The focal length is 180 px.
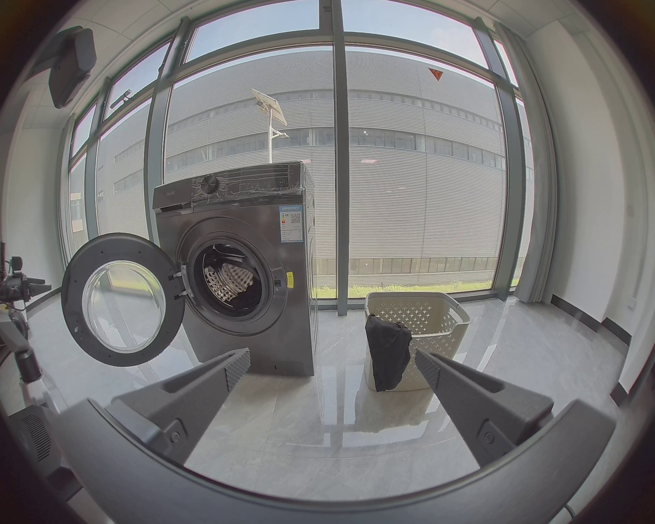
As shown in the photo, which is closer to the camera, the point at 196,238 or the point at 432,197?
the point at 196,238

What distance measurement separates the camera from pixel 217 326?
62.2 centimetres

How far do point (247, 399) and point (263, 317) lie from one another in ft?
1.230

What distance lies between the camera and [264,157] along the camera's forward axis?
1033mm

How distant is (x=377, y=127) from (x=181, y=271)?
1300mm

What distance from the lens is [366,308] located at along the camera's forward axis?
2.086 ft

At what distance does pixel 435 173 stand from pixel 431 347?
1096 millimetres

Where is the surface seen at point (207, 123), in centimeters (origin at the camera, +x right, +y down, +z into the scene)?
(-90.7, -103.4, 95.2)

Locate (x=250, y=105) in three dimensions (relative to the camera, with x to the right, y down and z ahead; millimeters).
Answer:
(-553, -1100, 935)

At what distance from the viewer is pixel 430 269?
1228 millimetres

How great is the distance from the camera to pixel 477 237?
115.3cm

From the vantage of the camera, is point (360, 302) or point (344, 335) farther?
point (360, 302)

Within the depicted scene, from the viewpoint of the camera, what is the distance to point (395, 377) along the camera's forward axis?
474mm

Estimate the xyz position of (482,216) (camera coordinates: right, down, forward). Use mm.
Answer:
(1222, -360, 1104)

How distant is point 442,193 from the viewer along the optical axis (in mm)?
1059

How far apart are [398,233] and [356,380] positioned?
2.980 feet

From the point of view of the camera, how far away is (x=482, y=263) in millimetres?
1219

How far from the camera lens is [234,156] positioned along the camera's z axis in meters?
1.027

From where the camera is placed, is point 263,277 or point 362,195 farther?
point 362,195

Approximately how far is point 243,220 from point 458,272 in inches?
60.03

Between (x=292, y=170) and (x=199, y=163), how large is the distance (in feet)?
3.683
